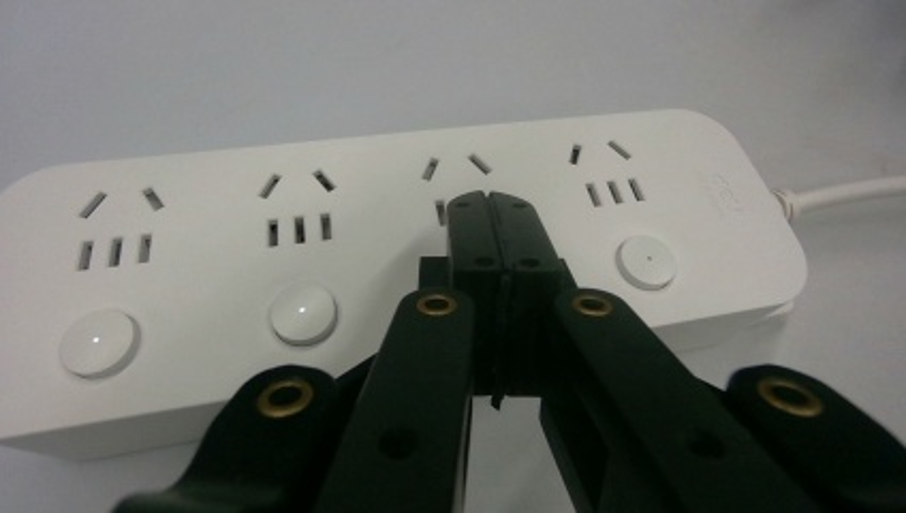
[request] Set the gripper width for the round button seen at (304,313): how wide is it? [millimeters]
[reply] 15 millimeters
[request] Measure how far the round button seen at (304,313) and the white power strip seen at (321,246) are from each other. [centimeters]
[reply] 1.8 centimeters
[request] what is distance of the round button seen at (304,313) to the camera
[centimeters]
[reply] 10.4 centimeters
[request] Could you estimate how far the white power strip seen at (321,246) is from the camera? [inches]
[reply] 4.5 inches
